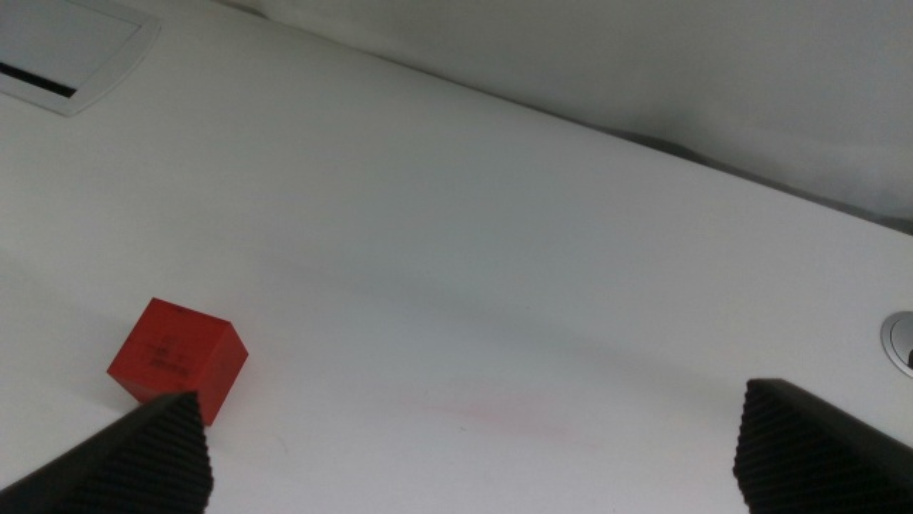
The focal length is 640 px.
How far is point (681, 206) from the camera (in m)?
0.51
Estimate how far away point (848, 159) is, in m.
0.51
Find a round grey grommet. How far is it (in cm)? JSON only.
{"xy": [899, 323], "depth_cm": 46.4}
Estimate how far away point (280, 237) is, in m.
0.47
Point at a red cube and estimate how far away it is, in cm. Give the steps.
Location: (181, 354)
Opposite edges: (130, 334), (231, 385)
Size in pixels = √((231 - 130)² + (385 - 334)²) = 113 px
Actual size ≈ 6.7 cm
Depth = focal length × actual size / size in pixels = 640 × 6.7 / 113 = 37.9 cm
